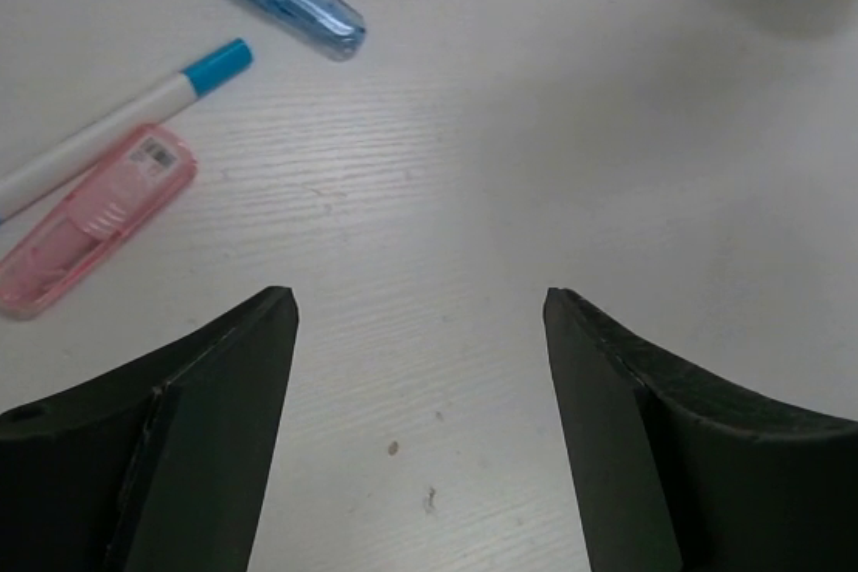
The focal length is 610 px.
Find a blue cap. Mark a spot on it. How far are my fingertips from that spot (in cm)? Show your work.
Where the fingertips would meet: at (418, 300), depth ≈ 14.9 cm
Blue cap: at (229, 59), depth ≈ 25.4 cm
Ahead = object depth - fingertip depth = 25.4 - 14.9 = 10.5 cm
Right of the fingertips ≈ -8.4 cm
Down from the fingertips ≈ -9.0 cm
Total distance = sqrt(ahead^2 + right^2 + down^2) = sqrt(10.5^2 + (-8.4)^2 + (-9.0)^2) = 16.2 cm
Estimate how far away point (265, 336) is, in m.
0.13
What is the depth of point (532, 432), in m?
0.28
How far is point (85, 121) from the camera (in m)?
0.24
